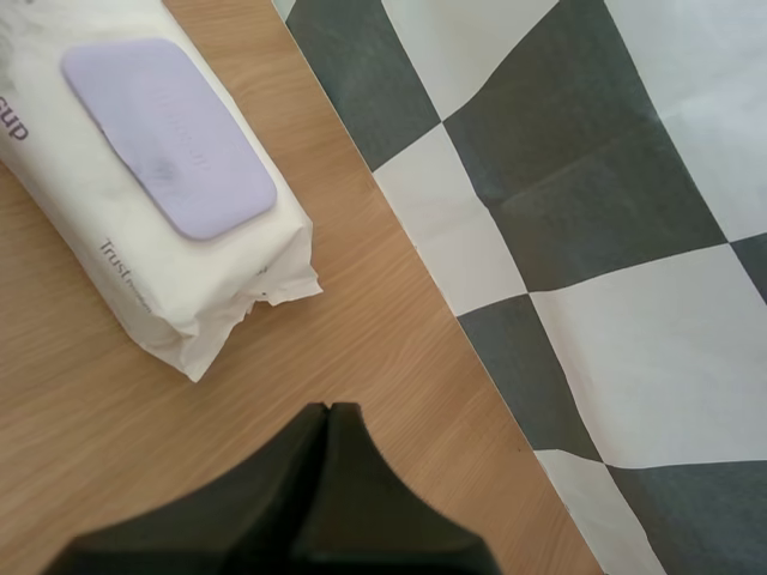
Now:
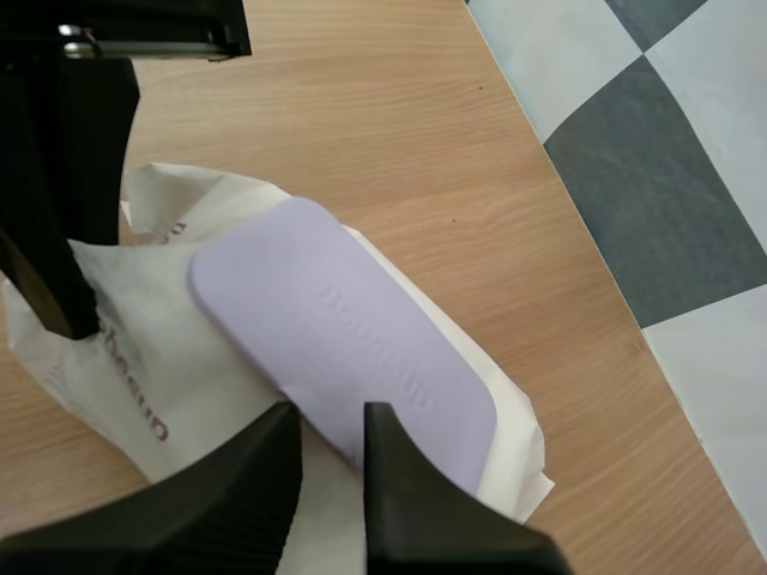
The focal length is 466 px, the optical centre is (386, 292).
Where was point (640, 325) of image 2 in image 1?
[371, 169]
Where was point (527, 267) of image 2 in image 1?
[277, 127]
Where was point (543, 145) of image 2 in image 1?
[285, 23]
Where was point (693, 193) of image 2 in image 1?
[389, 61]
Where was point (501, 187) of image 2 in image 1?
[249, 59]
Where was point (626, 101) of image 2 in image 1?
out of view
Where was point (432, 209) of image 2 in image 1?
hidden
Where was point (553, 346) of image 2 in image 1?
[301, 187]
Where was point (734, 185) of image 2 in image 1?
[411, 54]
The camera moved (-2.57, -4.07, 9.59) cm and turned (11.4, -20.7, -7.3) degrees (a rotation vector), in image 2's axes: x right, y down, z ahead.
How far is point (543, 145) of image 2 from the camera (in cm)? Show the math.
In image 1: (285, 23)
Lens distortion: small
With the camera's turn undone = (285, 23) rotated by (-11.4, 20.7, 7.3) degrees = (483, 136)
Disparity in x = 483 - 543 = -60 px
Pixels from centre = 483 - 386 = 97 px
Depth = (focal length * move right - pixels from centre * move ahead) / disparity = (466 * (-2.57) - 97 * 9.59) / (-60) = (-1197.62 - 930.23) / (-60) = -2127.85 / (-60) = 35.5 cm
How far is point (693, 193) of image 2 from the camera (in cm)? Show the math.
In image 1: (389, 61)
Lens distortion: small
With the camera's turn undone = (389, 61) rotated by (-11.4, 20.7, 7.3) degrees = (583, 168)
Disparity in x = 583 - 693 = -110 px
Pixels from centre = 583 - 386 = 197 px
Depth = (focal length * move right - pixels from centre * move ahead) / disparity = (466 * (-2.57) - 197 * 9.59) / (-110) = (-1197.62 - 1889.23) / (-110) = -3086.85 / (-110) = 28.1 cm
